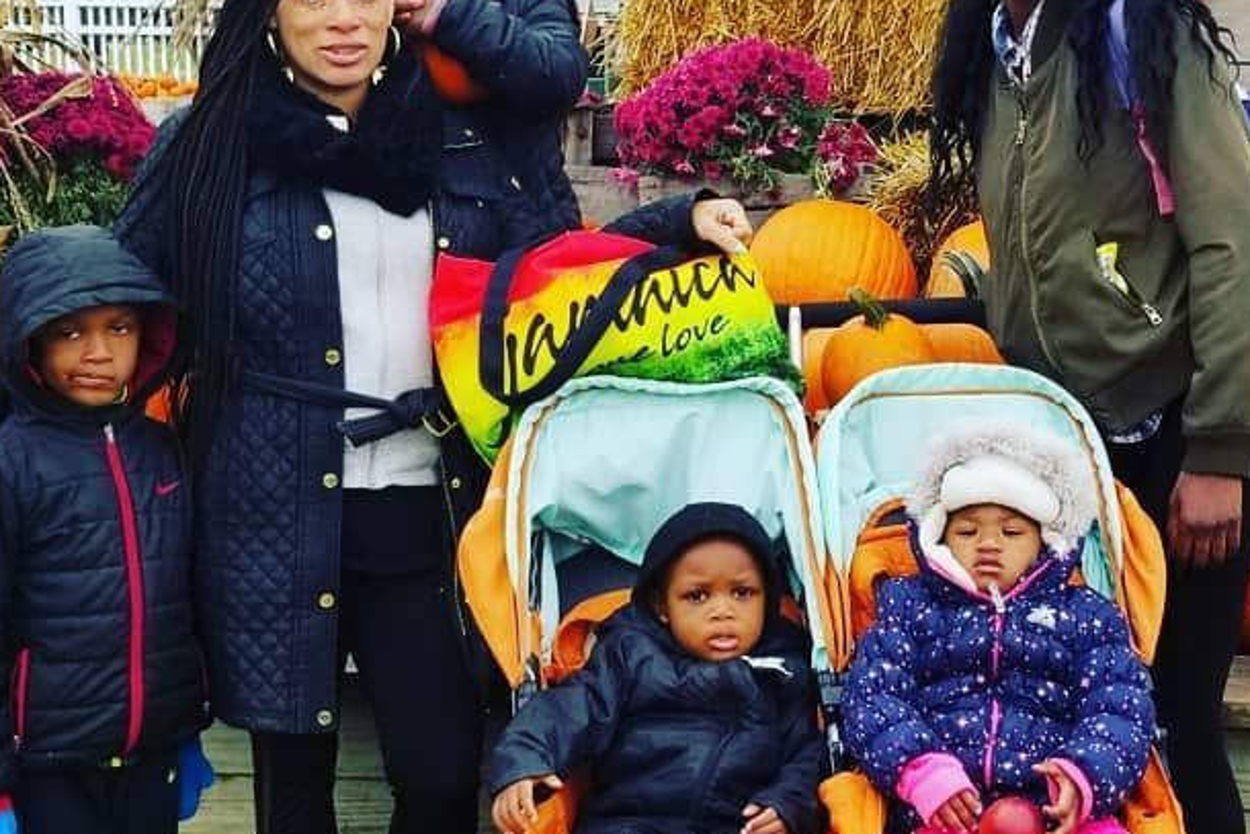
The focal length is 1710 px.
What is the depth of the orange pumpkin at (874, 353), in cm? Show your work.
Edges: (812, 405), (932, 349)
Actual size ≈ 29.4 cm
Size in the image = √((932 - 812)² + (405 - 349)²) = 132 px
Distance = focal length · actual size / size in the image = 1710 · 29.4 / 132 = 380.9 cm
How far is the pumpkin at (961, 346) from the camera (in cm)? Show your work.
Edges: (918, 327), (1004, 362)
Actual size ≈ 21.2 cm
Size in the image = √((1004 - 918)² + (362 - 327)²) = 93 px
Distance = focal length · actual size / size in the image = 1710 · 21.2 / 93 = 389.8 cm
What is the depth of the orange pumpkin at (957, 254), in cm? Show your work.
Edges: (959, 226), (959, 296)
Actual size ≈ 17.0 cm
Size in the image = 296 - 226 = 70 px
Distance = focal length · actual size / size in the image = 1710 · 17.0 / 70 = 415.3 cm
